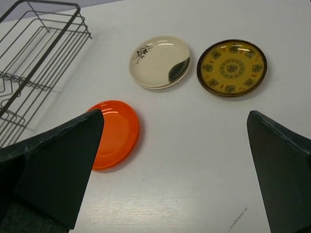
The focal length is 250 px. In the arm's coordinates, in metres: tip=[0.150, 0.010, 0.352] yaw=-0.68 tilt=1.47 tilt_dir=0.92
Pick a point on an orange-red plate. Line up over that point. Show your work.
Orange-red plate: at (115, 133)
Going straight down, the gripper lands at: (228, 204)
Gap right in the image ≈ -0.223 m
Gap up in the image ≈ 0.142 m
Image right, in the arm's axes = (cos(yaw), sin(yaw)) = (cos(-0.68), sin(-0.68)) = (0.778, -0.629)
Image up, in the arm's axes = (-sin(yaw), cos(yaw)) = (0.629, 0.778)
Move = gap right × image right + gap up × image up = -0.223 × (0.778, -0.629) + 0.142 × (0.629, 0.778) = (-0.084, 0.251) m
Target = tip + move = (0.150, 0.010) + (-0.084, 0.251) = (0.066, 0.261) m
Length of the move = √((-0.084)² + 0.251²) = 0.265 m
Already lined up (within 0.02 m)? 0.265 ≥ 0.02, so no
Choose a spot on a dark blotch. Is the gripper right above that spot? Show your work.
Dark blotch: at (177, 71)
Going straight down, the gripper lands at: (228, 204)
Gap right in the image ≈ -0.090 m
Gap up in the image ≈ 0.283 m
Image right, in the arm's axes = (cos(yaw), sin(yaw)) = (cos(-0.68), sin(-0.68)) = (0.778, -0.629)
Image up, in the arm's axes = (-sin(yaw), cos(yaw)) = (0.629, 0.778)
Move = gap right × image right + gap up × image up = -0.090 × (0.778, -0.629) + 0.283 × (0.629, 0.778) = (0.108, 0.277) m
Target = tip + move = (0.150, 0.010) + (0.108, 0.277) = (0.258, 0.287) m
Length of the move = √(0.108² + 0.277²) = 0.297 m
Lined up (within 0.02 m)? 0.297 ≥ 0.02, so no
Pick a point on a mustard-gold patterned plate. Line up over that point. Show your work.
Mustard-gold patterned plate: at (232, 67)
Going straight down, the gripper lands at: (228, 204)
Gap right in the image ≈ 0.034 m
Gap up in the image ≈ 0.274 m
Image right, in the arm's axes = (cos(yaw), sin(yaw)) = (cos(-0.68), sin(-0.68)) = (0.778, -0.629)
Image up, in the arm's axes = (-sin(yaw), cos(yaw)) = (0.629, 0.778)
Move = gap right × image right + gap up × image up = 0.034 × (0.778, -0.629) + 0.274 × (0.629, 0.778) = (0.199, 0.192) m
Target = tip + move = (0.150, 0.010) + (0.199, 0.192) = (0.349, 0.202) m
Length of the move = √(0.199² + 0.192²) = 0.277 m
Already lined up (within 0.02 m)? 0.277 ≥ 0.02, so no
